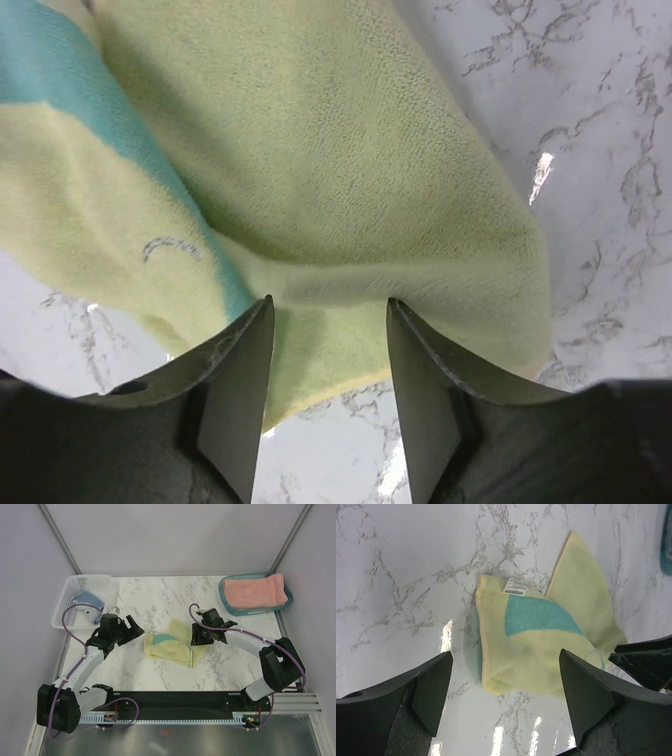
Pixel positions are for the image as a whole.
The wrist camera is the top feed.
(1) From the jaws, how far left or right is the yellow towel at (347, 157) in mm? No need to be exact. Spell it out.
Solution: right by eight millimetres
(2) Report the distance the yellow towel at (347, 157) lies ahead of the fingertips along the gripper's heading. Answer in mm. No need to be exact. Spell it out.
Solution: forty-nine millimetres
